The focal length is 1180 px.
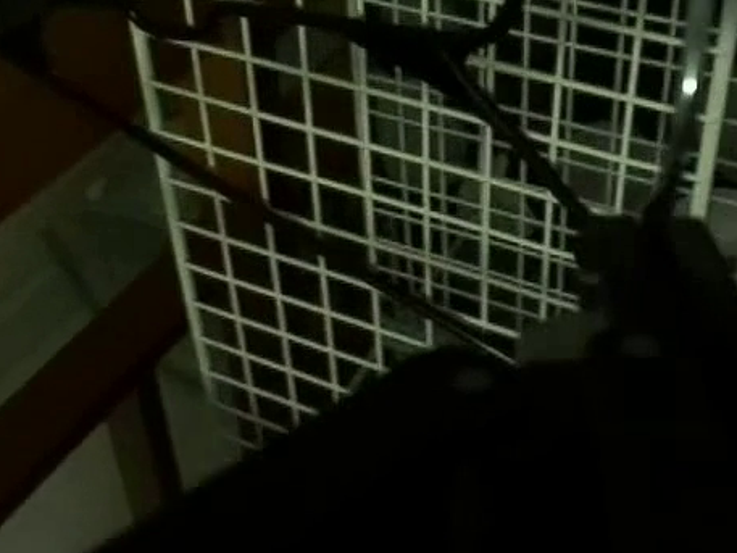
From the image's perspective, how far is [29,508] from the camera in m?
0.945

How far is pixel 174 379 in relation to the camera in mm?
1032

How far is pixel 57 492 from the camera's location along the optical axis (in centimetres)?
97.2

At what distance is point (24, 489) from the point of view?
35.99 inches

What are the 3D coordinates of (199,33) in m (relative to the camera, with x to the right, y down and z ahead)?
(-0.073, -0.105, 0.506)

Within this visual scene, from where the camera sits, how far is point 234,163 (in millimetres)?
587

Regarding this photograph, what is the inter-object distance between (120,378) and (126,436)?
6.6cm

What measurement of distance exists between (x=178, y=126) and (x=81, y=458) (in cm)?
48.4

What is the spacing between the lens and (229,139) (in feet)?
1.927

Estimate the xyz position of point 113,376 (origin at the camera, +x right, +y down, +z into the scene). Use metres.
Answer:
(-0.203, 0.078, 0.972)

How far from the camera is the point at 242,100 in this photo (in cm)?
57.6

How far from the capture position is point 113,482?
1.041 m

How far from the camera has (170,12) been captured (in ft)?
1.716

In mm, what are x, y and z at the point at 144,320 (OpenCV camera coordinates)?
(-187, 35, 1008)
